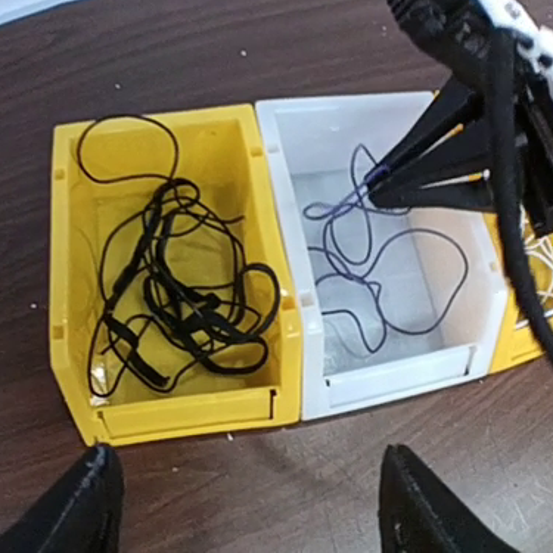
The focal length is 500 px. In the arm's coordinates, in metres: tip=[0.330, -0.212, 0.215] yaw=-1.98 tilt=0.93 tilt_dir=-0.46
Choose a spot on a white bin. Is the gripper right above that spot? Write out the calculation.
White bin: at (310, 133)
Going straight down, the gripper lands at: (227, 466)
Gap right in the image ≈ 0.047 m
Gap up in the image ≈ 0.198 m
Image right, in the arm's axes = (cos(yaw), sin(yaw)) = (cos(-1.98), sin(-1.98)) = (-0.398, -0.917)
Image up, in the arm's axes = (-sin(yaw), cos(yaw)) = (0.917, -0.398)
Move = gap right * image right + gap up * image up = 0.047 * (-0.398, -0.917) + 0.198 * (0.917, -0.398) = (0.163, -0.122) m
Goal = tip + move = (0.330, -0.212) + (0.163, -0.122) = (0.493, -0.334) m
Length of the move = sqrt(0.163^2 + (-0.122)^2) = 0.204 m
Lined up (within 0.02 m)? 0.204 >= 0.02, so no
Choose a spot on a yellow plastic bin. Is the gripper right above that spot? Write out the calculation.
Yellow plastic bin: at (218, 139)
Going straight down, the gripper lands at: (227, 466)
Gap right in the image ≈ -0.011 m
Gap up in the image ≈ 0.186 m
Image right, in the arm's axes = (cos(yaw), sin(yaw)) = (cos(-1.98), sin(-1.98)) = (-0.398, -0.917)
Image up, in the arm's axes = (-sin(yaw), cos(yaw)) = (0.917, -0.398)
Move = gap right * image right + gap up * image up = -0.011 * (-0.398, -0.917) + 0.186 * (0.917, -0.398) = (0.175, -0.064) m
Goal = tip + move = (0.330, -0.212) + (0.175, -0.064) = (0.505, -0.276) m
Length of the move = sqrt(0.175^2 + (-0.064)^2) = 0.186 m
Lined up (within 0.02 m)? 0.186 >= 0.02, so no
